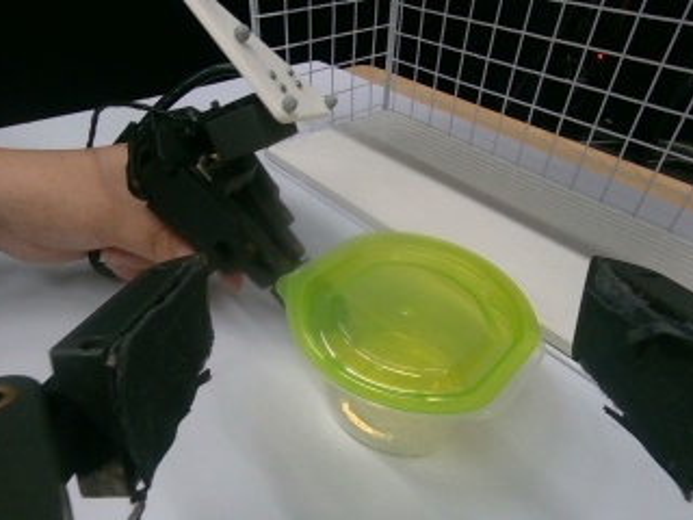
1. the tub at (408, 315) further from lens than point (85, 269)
No
